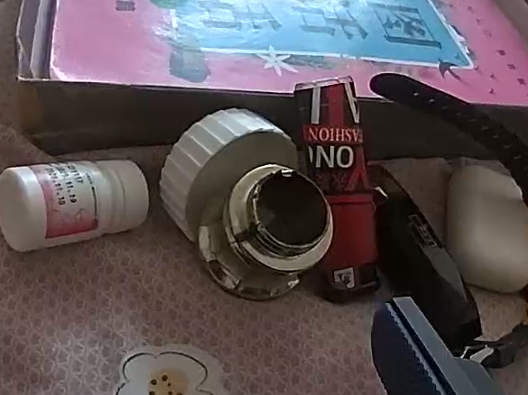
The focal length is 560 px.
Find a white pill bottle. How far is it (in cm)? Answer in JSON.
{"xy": [73, 203], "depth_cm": 17.3}
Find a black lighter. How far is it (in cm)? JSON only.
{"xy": [421, 257], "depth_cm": 18.9}
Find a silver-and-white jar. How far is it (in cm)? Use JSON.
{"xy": [249, 207], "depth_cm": 17.1}
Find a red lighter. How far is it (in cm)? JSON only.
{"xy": [339, 194], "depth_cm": 19.1}
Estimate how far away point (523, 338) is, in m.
0.18
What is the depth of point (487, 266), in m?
0.20
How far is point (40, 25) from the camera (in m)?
0.24
